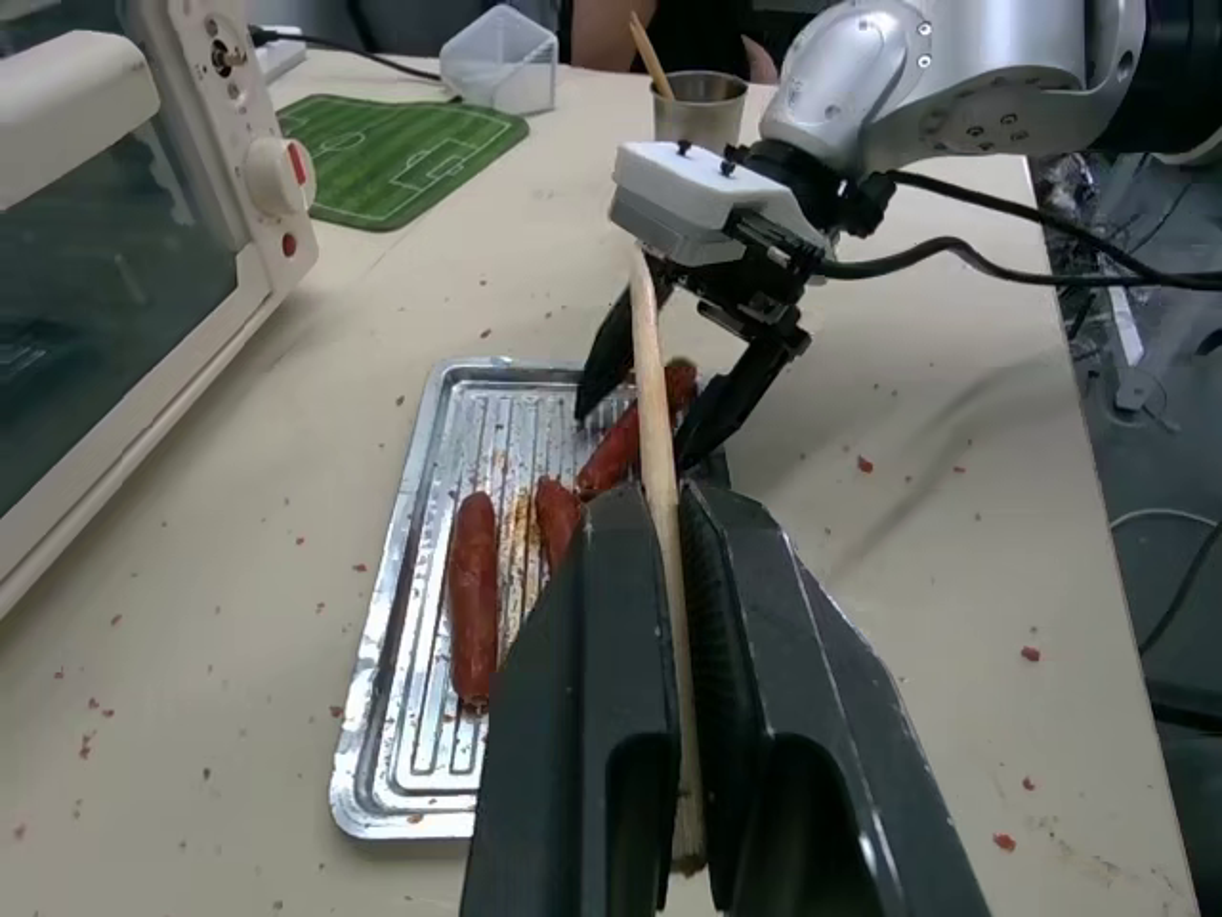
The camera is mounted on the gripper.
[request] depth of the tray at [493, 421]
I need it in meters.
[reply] 0.364 m
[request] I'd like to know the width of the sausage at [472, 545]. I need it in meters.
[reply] 0.017 m
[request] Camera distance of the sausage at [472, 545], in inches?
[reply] 11.2 in
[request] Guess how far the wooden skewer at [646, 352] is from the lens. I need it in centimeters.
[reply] 13.9 cm
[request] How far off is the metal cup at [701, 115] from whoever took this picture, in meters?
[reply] 0.473 m
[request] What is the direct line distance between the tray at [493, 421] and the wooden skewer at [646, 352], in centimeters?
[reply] 23.3 cm
